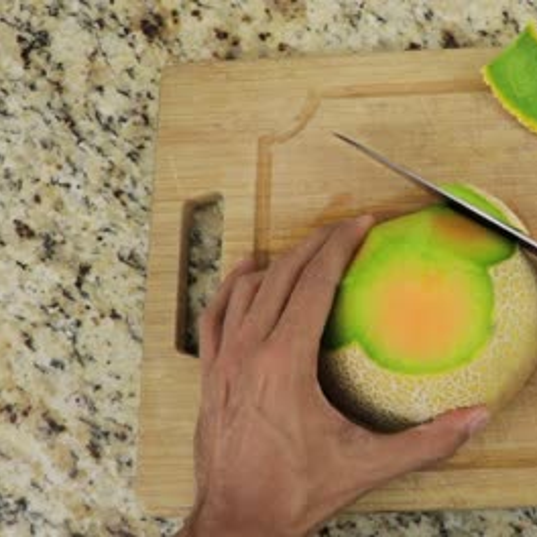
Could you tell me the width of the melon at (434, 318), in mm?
147
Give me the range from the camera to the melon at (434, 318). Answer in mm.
804
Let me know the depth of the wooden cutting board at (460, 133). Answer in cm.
91.3
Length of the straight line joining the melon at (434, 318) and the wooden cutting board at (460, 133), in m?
0.159
